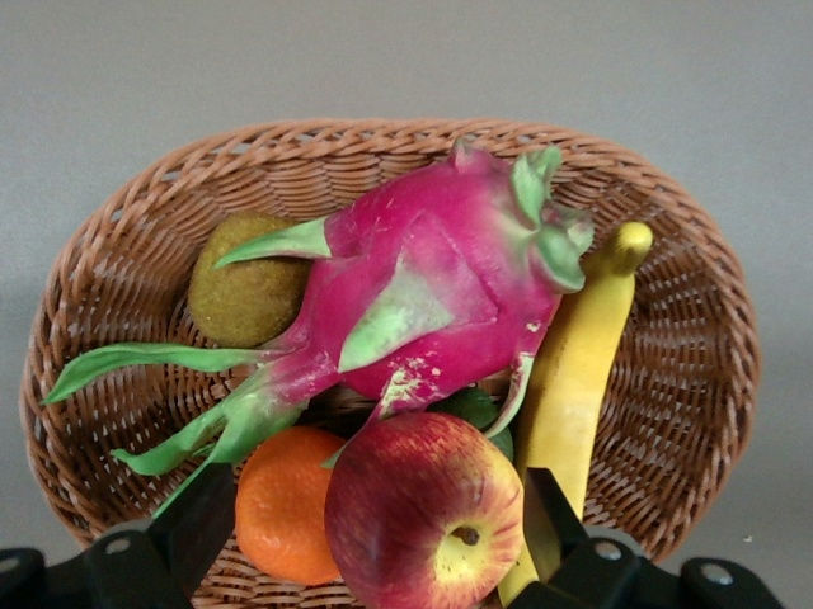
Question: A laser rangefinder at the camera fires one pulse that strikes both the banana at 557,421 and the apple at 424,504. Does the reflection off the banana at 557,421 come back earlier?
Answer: No.

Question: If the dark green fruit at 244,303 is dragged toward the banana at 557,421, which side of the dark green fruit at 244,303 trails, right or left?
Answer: Left.

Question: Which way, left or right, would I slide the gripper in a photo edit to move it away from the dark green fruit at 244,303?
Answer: Right.

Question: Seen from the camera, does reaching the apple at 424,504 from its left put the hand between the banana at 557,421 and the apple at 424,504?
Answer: No.

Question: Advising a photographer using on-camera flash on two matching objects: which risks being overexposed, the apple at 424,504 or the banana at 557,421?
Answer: The apple.

